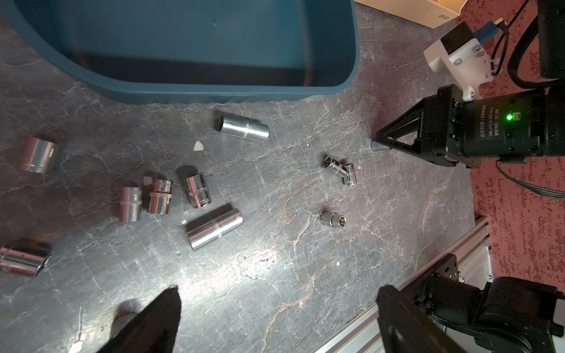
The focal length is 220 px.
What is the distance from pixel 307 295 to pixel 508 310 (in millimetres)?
258

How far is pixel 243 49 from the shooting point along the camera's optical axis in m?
0.219

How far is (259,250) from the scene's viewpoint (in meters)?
0.228

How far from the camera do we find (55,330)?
14.5 centimetres

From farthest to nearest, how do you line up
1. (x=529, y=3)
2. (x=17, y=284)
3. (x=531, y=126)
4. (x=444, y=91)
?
(x=529, y=3) → (x=444, y=91) → (x=531, y=126) → (x=17, y=284)

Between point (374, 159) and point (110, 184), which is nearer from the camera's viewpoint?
point (110, 184)

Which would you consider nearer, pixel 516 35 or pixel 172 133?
pixel 172 133

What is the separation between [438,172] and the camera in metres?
0.442

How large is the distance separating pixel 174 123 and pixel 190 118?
1.4 cm

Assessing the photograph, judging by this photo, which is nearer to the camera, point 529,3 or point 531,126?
point 531,126

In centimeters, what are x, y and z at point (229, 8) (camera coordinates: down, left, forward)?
(-15.4, 5.2, 21.2)

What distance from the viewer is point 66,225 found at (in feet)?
0.489

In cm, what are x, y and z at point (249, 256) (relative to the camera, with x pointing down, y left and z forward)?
(7.5, 3.4, 22.2)

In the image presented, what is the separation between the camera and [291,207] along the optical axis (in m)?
0.251

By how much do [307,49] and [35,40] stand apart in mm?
231

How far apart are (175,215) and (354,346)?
28.7 centimetres

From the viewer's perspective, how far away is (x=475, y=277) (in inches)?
20.16

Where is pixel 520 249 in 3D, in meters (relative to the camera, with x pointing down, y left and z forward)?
(0.160, -0.561, 0.532)

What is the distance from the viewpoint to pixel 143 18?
17.2 cm

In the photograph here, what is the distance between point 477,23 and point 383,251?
0.574 meters

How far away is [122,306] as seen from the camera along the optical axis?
0.541 ft

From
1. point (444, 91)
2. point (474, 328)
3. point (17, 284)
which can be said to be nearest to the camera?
point (17, 284)

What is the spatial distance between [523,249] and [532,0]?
50.6cm
